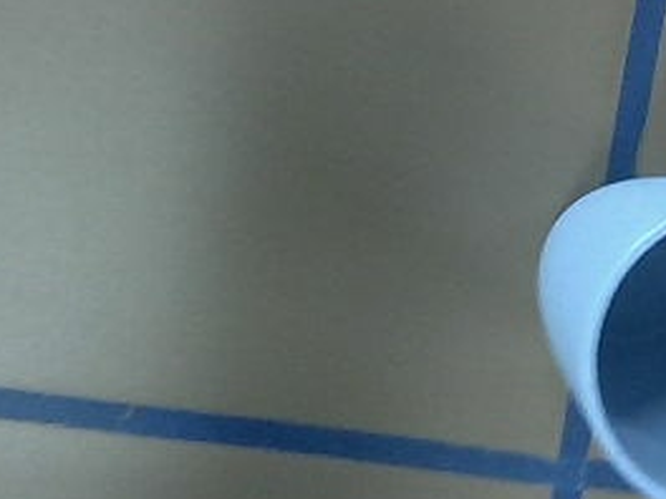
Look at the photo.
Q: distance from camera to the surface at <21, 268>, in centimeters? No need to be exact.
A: 36 cm from the camera.
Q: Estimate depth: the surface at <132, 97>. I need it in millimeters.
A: It's 353 mm away.
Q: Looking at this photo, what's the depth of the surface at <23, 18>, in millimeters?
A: Roughly 348 mm from the viewpoint.
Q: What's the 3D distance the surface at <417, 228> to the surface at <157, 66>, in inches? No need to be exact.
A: Looks like 4 in.
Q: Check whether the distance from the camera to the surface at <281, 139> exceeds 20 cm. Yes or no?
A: yes
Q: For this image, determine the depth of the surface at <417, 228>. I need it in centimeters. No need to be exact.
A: About 36 cm.
